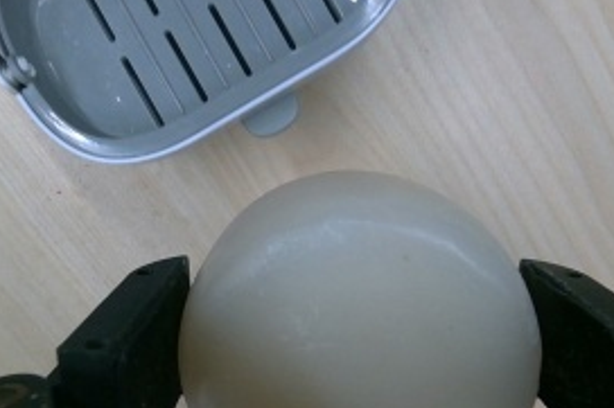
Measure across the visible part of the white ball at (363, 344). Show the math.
Physical size ≈ 5.9 cm
Edge pixels: (181, 344), (538, 344)
Size in the image = 538 - 181 = 357 px
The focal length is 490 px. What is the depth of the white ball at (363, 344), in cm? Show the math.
Distance from the camera = focal length × physical size / size in the image = 490 × 5.9 / 357 = 8.1 cm
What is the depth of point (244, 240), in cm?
7.7
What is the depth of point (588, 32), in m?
0.201
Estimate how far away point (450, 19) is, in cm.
19.6
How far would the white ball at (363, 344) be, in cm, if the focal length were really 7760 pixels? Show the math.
Distance from the camera = focal length × physical size / size in the image = 7760 × 5.9 / 357 = 128.2 cm
